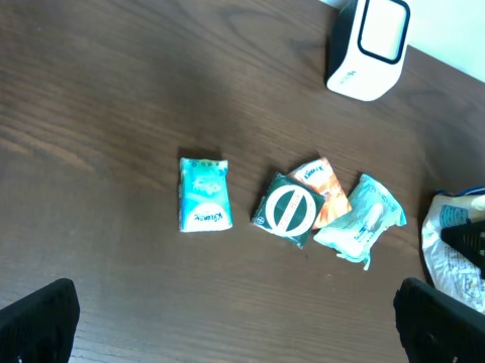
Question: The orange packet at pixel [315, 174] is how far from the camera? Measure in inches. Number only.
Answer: 15.3

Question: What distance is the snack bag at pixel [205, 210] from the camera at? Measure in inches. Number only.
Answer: 13.0

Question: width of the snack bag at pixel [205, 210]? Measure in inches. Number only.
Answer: 1.9

